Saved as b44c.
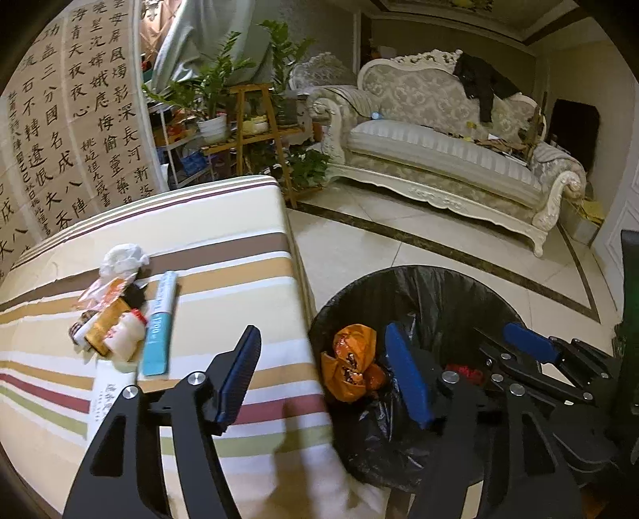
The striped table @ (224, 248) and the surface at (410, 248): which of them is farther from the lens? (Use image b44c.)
surface at (410, 248)
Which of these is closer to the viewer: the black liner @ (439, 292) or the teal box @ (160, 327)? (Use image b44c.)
teal box
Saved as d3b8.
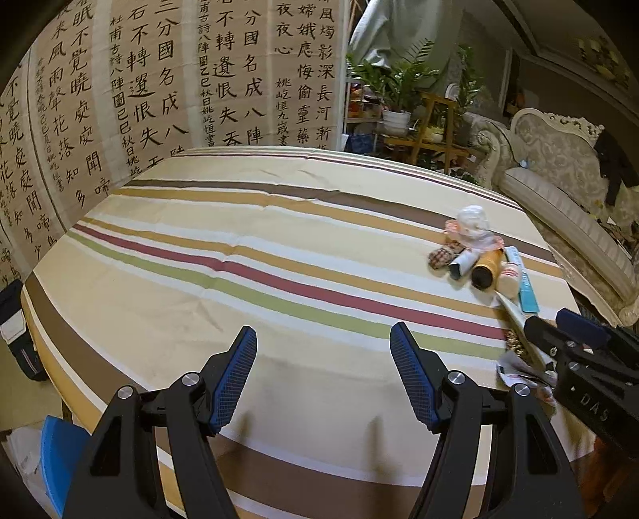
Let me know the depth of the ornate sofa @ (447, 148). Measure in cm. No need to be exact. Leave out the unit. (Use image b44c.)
111
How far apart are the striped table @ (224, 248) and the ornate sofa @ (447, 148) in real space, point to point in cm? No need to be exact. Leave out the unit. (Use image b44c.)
136
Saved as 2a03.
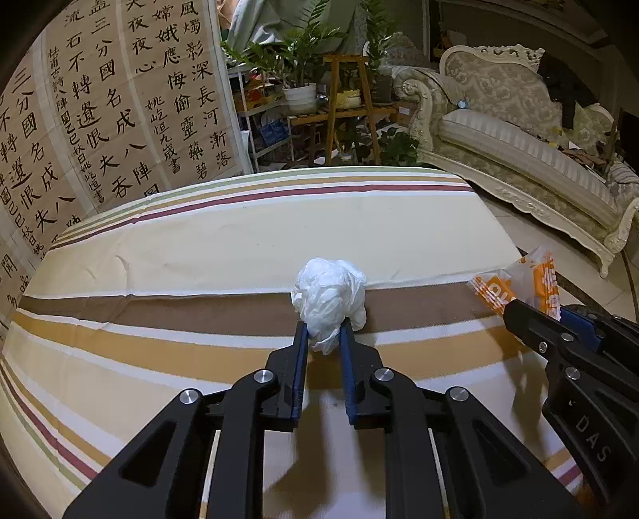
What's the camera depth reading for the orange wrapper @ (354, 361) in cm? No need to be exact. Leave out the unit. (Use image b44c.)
23
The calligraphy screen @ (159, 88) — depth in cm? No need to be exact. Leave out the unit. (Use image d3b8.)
49
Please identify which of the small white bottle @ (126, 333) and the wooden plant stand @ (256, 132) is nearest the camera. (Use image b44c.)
small white bottle
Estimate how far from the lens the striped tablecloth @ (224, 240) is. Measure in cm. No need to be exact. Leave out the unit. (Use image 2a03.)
20
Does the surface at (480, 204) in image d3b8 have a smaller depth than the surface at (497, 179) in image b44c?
Yep
